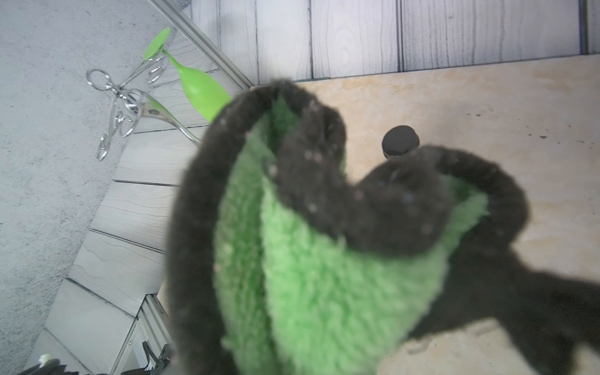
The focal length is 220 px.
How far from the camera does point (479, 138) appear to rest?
0.33 meters

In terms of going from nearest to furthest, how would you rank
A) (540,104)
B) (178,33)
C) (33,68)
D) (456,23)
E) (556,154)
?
(556,154) < (540,104) < (456,23) < (33,68) < (178,33)

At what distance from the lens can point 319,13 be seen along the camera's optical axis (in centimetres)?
42.3

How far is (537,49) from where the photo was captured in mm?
326

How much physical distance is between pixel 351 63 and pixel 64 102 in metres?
0.61

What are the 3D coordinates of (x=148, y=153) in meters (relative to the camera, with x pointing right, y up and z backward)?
(-0.411, 0.083, -0.598)

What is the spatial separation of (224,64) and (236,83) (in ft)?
0.20

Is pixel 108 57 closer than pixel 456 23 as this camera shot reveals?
No

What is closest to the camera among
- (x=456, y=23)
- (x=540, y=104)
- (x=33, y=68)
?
(x=540, y=104)

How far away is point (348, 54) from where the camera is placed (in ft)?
1.56

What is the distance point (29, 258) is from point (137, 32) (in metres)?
0.54

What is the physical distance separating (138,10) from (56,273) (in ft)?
2.01

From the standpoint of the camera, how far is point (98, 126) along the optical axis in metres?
0.52

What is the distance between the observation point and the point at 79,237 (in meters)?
0.53

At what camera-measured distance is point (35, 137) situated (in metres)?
0.45

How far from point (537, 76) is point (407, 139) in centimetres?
20.8

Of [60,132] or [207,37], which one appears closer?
[60,132]

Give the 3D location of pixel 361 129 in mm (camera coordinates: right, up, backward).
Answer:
(120, 104, -444)

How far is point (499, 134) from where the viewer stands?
1.043 ft

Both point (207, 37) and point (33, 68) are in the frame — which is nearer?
point (33, 68)

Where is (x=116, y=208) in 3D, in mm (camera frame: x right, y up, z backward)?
(-484, -52, -571)

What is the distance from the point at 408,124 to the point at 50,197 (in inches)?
29.76

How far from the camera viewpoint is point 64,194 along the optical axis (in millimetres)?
495
